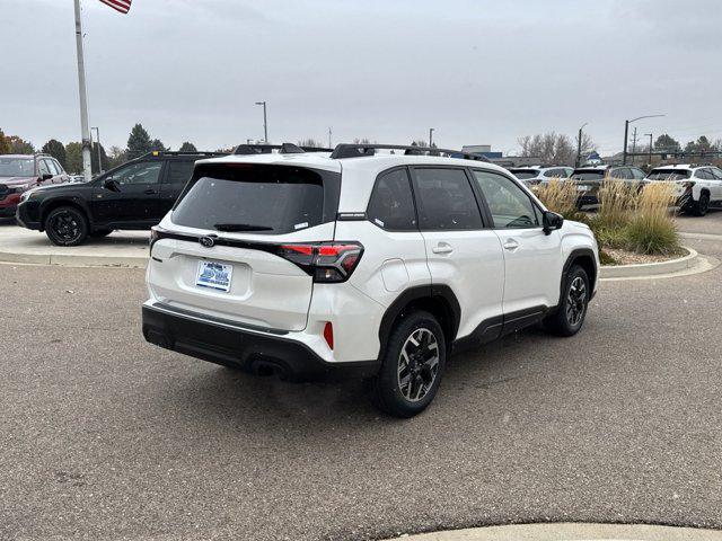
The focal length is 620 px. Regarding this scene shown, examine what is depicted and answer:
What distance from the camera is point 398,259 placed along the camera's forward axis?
3787 millimetres

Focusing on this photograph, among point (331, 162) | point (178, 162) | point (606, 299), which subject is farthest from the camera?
point (178, 162)

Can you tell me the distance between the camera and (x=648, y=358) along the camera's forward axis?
5469mm

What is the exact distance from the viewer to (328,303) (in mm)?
3459

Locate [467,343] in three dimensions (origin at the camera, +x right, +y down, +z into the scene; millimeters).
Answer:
(771, 526, 4512)

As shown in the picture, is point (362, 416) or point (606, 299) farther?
point (606, 299)

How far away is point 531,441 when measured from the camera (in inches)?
150

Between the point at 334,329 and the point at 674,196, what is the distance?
33.8 ft

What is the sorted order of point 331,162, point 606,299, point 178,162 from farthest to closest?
1. point 178,162
2. point 606,299
3. point 331,162

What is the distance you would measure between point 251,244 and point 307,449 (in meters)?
1.26

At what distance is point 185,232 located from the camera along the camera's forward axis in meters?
3.99

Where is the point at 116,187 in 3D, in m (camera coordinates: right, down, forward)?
(-4.32, -1.47, 11.04)

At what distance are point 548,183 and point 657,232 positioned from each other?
6.83 feet

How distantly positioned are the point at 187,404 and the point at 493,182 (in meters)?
2.92

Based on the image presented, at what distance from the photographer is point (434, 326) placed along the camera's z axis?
13.5ft

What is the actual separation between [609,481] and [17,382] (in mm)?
4128

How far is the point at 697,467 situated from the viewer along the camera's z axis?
11.4 feet

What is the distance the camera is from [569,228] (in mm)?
5879

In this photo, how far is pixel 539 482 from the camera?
10.9 feet

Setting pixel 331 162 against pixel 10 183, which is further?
pixel 10 183

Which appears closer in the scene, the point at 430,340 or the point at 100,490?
the point at 100,490

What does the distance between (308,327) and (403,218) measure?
100cm

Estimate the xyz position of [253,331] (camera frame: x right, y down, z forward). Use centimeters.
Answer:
(-62, 35, 360)
